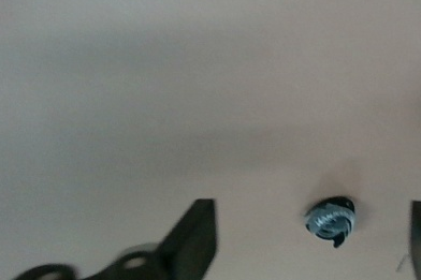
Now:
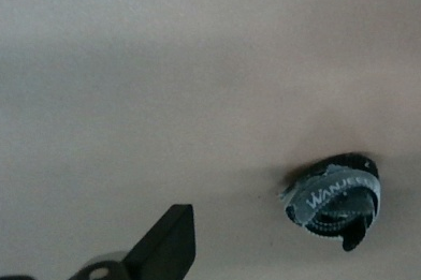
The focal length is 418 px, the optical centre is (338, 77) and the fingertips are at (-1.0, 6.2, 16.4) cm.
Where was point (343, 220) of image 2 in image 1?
[333, 233]
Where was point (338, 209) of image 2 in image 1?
[331, 227]
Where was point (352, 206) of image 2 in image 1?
[338, 226]
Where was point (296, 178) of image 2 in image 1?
[311, 208]
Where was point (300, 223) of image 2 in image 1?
[312, 232]
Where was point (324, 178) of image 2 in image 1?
[325, 210]
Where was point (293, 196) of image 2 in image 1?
[309, 218]
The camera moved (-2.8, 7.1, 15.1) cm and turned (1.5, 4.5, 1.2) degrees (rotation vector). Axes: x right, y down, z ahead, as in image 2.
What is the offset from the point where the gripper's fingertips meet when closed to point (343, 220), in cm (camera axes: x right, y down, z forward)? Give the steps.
Same point in image 1: (333, 233)
Lens distortion: small
Corrected for the turn = (333, 233) rotated by (-1.5, -4.5, -1.2) degrees = (303, 247)
Shift in x = 303 - 343 = -40 px
Pixels from centre = 303 - 338 = -35 px
Depth = (focal length * move right - pixels from centre * move ahead) / shift = (418 * (-2.8) - (-35) * 15.1) / (-40) = (-1170.4 - (-528.5)) / (-40) = -641.9 / (-40) = 16.0 cm
Right of the camera = (x - centre x) * depth / focal length = (343 - 338) * 16.0 / 418 = 0.2 cm
Down from the camera = (y - centre y) * depth / focal length = (220 - 77) * 16.0 / 418 = 5.5 cm
From the fingertips = (right, down, depth) - fingertips = (0.2, 5.5, 16.0) - (-1.0, 6.2, 16.4) = (1.2, -0.7, -0.4) cm
Would closing now pinch that exact spot? yes
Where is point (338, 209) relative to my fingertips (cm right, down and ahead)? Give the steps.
Same point in image 1: (331, 227)
Lens distortion: small
Corrected for the turn = (331, 227) rotated by (-1.5, -4.5, -1.2) degrees = (301, 241)
Shift in x = 301 - 338 = -37 px
Pixels from centre = 301 - 338 = -37 px
Depth = (focal length * move right - pixels from centre * move ahead) / shift = (418 * (-2.8) - (-37) * 15.1) / (-37) = (-1170.4 - (-558.7)) / (-37) = -611.7 / (-37) = 16.5 cm
Right of the camera = (x - centre x) * depth / focal length = (338 - 338) * 16.5 / 418 = 0.0 cm
Down from the camera = (y - centre y) * depth / focal length = (209 - 77) * 16.5 / 418 = 5.2 cm
From the fingertips = (right, down, depth) - fingertips = (0.0, 5.2, 16.5) - (-1.0, 6.2, 16.4) = (1.0, -1.0, 0.1) cm
Would closing now pinch that exact spot? yes
